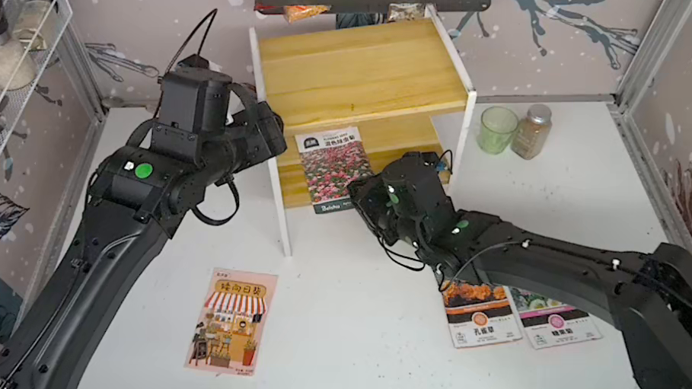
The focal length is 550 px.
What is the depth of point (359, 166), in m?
0.91
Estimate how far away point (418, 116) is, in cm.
75.9
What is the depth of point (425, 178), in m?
0.67
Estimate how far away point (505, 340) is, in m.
0.89
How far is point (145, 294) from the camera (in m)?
0.95
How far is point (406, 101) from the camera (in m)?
0.77
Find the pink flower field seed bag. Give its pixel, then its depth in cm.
(330, 160), 92.3 cm
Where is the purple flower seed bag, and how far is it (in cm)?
(548, 322), 90.8 cm
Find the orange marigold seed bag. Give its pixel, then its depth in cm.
(478, 314), 92.1 cm
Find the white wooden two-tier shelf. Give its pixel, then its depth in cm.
(406, 87), 79.2 cm
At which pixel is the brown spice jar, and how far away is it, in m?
(531, 134), 1.073 m
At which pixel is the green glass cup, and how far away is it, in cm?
(498, 124), 113.9 cm
